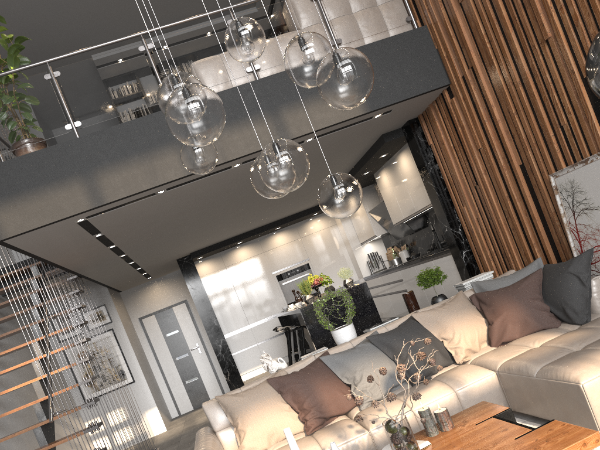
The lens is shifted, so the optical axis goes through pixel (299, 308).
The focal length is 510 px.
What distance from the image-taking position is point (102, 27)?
740 cm

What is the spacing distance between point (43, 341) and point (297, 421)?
155 inches

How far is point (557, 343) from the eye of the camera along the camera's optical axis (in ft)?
10.9

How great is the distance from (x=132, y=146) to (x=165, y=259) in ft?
13.2

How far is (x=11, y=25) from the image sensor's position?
6.66 meters

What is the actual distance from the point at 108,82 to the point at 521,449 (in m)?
4.30

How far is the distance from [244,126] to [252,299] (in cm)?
493

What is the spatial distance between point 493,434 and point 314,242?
730 cm

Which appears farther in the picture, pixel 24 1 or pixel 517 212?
pixel 24 1

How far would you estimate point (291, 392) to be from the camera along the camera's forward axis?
12.5ft

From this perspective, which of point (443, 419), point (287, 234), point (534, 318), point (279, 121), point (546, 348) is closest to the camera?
point (443, 419)

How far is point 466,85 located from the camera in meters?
4.73

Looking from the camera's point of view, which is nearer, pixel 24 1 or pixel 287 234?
pixel 24 1

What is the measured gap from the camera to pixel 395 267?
7699 millimetres

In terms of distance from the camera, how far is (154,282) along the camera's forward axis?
10.0 metres

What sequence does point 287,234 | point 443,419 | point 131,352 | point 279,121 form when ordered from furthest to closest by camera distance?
point 287,234
point 131,352
point 279,121
point 443,419

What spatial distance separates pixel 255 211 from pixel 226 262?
2082 mm

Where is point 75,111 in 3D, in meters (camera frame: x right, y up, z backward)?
(-1.93, 1.69, -4.40)

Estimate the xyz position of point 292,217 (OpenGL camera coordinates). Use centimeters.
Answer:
(-14, 160, -897)

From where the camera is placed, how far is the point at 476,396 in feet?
11.3

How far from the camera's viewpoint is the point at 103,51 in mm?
7806

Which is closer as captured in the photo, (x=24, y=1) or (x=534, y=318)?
(x=534, y=318)

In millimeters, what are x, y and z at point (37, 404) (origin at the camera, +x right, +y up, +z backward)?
(-2707, -984, -5282)
